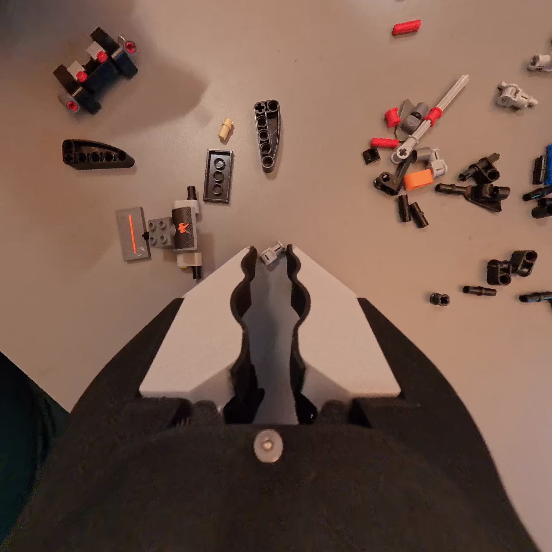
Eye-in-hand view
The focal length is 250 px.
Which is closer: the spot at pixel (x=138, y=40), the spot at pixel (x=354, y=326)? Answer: spot at pixel (x=354, y=326)
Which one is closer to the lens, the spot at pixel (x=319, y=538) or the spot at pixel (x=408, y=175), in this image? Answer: spot at pixel (x=319, y=538)
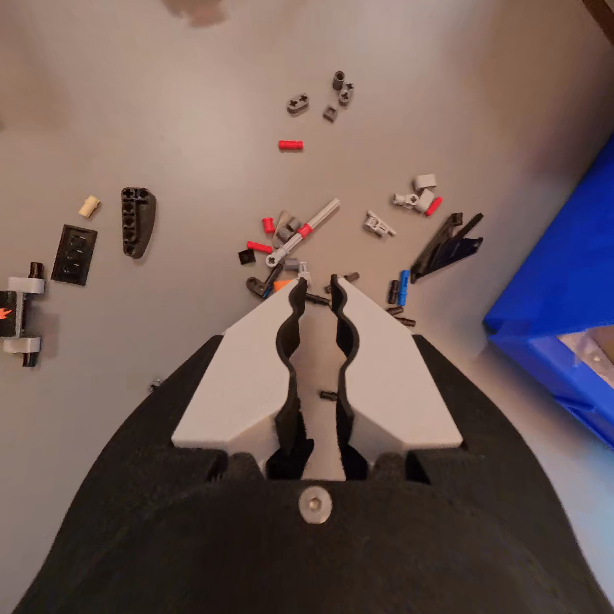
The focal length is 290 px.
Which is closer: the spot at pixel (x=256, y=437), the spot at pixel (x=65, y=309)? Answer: spot at pixel (x=256, y=437)
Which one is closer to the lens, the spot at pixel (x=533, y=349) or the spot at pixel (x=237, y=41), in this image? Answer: spot at pixel (x=533, y=349)
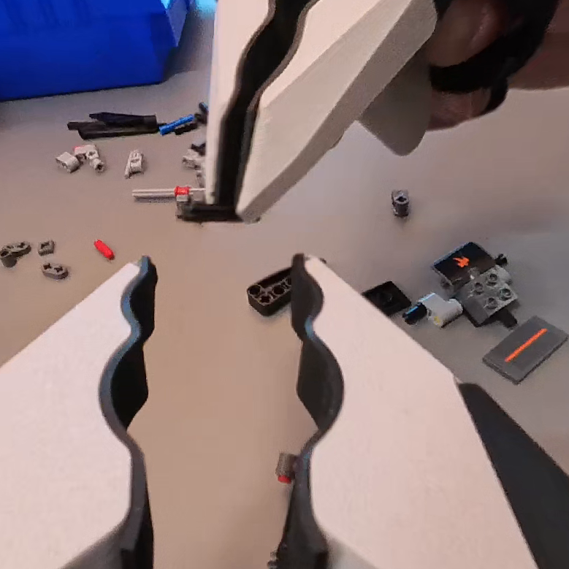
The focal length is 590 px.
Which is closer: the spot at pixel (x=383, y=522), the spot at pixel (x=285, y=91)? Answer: spot at pixel (x=383, y=522)
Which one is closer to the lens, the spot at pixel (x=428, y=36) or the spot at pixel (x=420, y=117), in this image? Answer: spot at pixel (x=428, y=36)
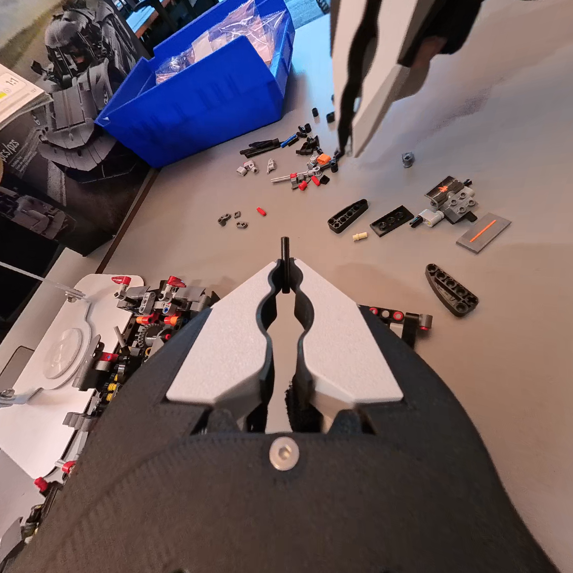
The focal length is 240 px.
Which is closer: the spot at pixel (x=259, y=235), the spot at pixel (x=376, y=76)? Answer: spot at pixel (x=376, y=76)
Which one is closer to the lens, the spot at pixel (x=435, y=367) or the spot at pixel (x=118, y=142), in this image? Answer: spot at pixel (x=435, y=367)
